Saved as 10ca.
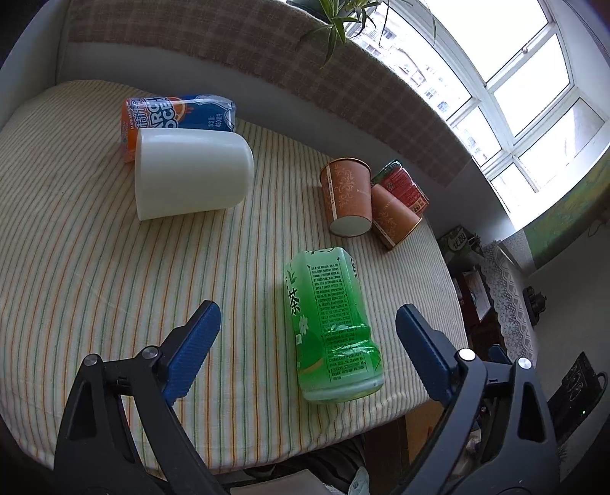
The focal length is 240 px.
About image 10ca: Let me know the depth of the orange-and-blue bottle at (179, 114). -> 0.175 m.
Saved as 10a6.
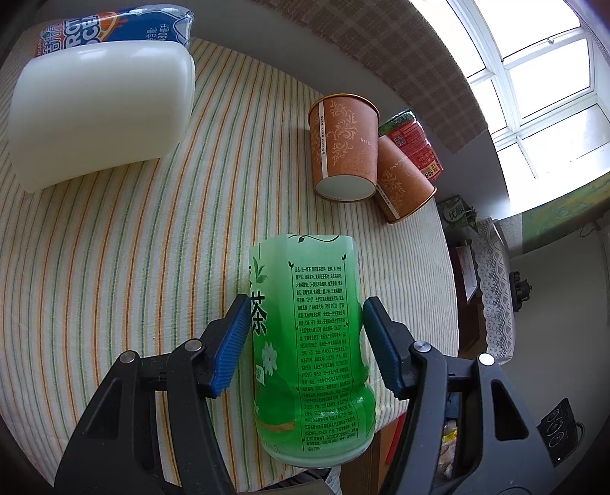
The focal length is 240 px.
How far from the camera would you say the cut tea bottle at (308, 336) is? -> 0.092 m.
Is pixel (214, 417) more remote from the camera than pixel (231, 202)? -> Nope.
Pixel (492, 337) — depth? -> 0.820 m.
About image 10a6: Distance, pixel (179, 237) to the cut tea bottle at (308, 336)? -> 0.091 m.
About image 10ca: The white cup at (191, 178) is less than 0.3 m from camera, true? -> Yep.
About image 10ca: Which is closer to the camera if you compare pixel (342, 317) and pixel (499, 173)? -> Pixel (342, 317).
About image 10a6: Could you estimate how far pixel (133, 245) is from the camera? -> 0.104 m.
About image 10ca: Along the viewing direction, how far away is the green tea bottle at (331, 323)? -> 0.156 m.
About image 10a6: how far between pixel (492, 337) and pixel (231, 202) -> 1.309 m.
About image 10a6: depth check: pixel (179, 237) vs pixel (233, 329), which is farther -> Pixel (179, 237).
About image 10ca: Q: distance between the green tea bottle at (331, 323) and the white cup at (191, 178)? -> 0.144 m.
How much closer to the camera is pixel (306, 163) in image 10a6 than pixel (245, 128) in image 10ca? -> 0.100 m.
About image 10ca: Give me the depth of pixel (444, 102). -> 1.105 m.
